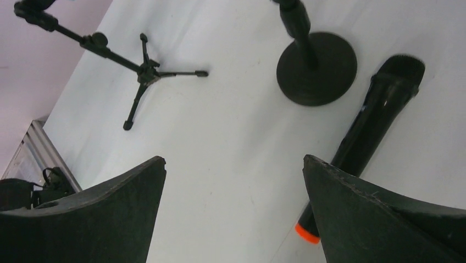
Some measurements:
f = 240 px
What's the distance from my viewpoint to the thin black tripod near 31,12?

0.281 metres

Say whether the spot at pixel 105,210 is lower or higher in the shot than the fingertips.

lower

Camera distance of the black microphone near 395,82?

0.255 metres

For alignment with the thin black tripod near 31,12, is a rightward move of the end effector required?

no

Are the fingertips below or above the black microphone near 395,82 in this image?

below

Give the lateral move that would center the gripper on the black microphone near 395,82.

right: 0.175 metres

